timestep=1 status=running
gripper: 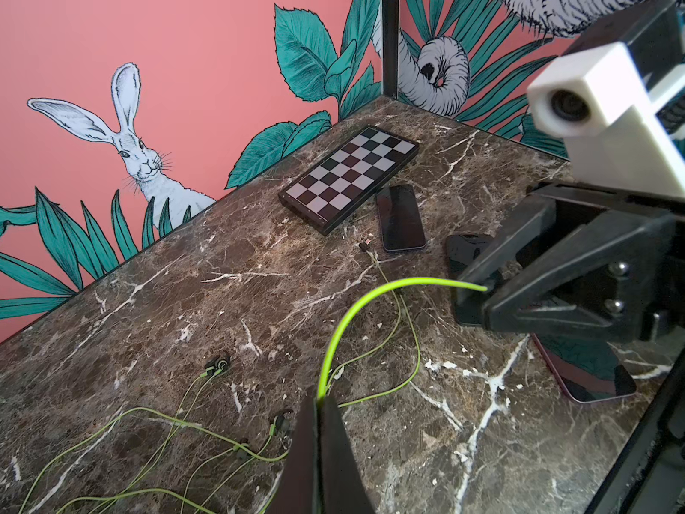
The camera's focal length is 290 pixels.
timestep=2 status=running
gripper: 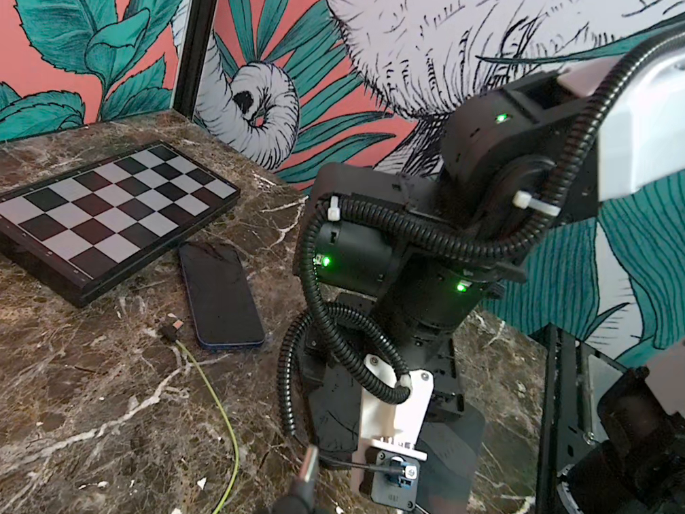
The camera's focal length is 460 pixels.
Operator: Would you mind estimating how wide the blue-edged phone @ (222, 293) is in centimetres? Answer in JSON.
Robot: {"estimate_cm": 7.3}
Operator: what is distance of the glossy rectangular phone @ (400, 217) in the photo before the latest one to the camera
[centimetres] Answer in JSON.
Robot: {"estimate_cm": 52.3}
